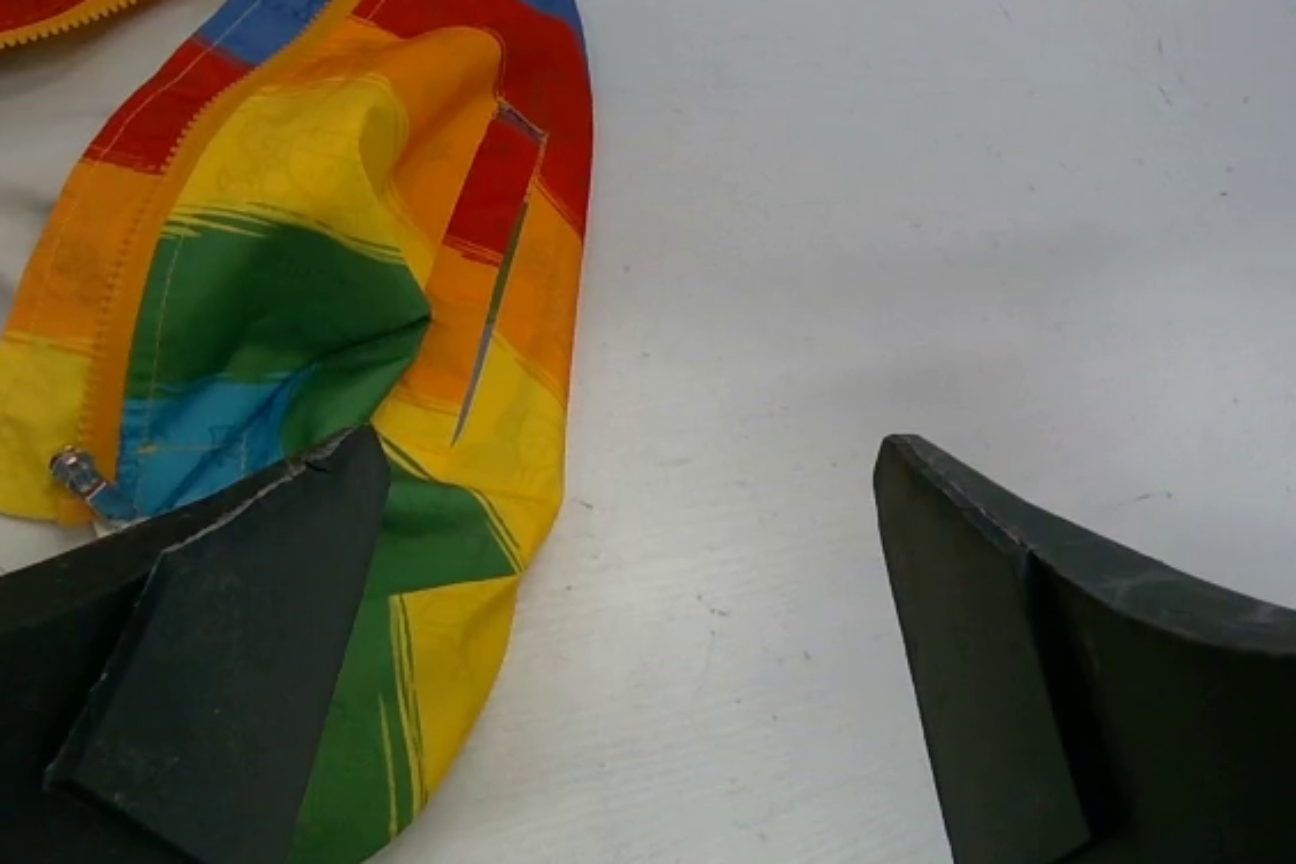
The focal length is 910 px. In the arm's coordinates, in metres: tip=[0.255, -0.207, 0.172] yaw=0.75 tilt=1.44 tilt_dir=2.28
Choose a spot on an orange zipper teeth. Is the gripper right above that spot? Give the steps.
Orange zipper teeth: pixel (106, 387)
Going straight down, the gripper lands at: (505, 640)
Gap right in the picture ~ -0.119 m
Gap up in the picture ~ 0.057 m
Picture right, in the arm's axes = (cos(yaw), sin(yaw)) = (cos(0.75), sin(0.75)) = (0.732, 0.682)
Picture up, in the arm's axes = (-sin(yaw), cos(yaw)) = (-0.682, 0.732)
Move = gap right * picture right + gap up * picture up = -0.119 * (0.732, 0.682) + 0.057 * (-0.682, 0.732) = (-0.126, -0.039) m
Target = tip + move = (0.255, -0.207) + (-0.126, -0.039) = (0.129, -0.246) m
Length of the move = sqrt((-0.126)**2 + (-0.039)**2) = 0.132 m
Lined up (within 0.02 m)? 0.132 >= 0.02, so no
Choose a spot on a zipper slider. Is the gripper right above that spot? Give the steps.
Zipper slider: pixel (74, 469)
Going straight down, the gripper lands at: (505, 640)
Gap right in the picture ~ -0.123 m
Gap up in the picture ~ 0.035 m
Picture right, in the arm's axes = (cos(yaw), sin(yaw)) = (cos(0.75), sin(0.75)) = (0.732, 0.682)
Picture up, in the arm's axes = (-sin(yaw), cos(yaw)) = (-0.682, 0.732)
Move = gap right * picture right + gap up * picture up = -0.123 * (0.732, 0.682) + 0.035 * (-0.682, 0.732) = (-0.114, -0.058) m
Target = tip + move = (0.255, -0.207) + (-0.114, -0.058) = (0.141, -0.265) m
Length of the move = sqrt((-0.114)**2 + (-0.058)**2) = 0.128 m
Lined up (within 0.02 m)? 0.128 >= 0.02, so no
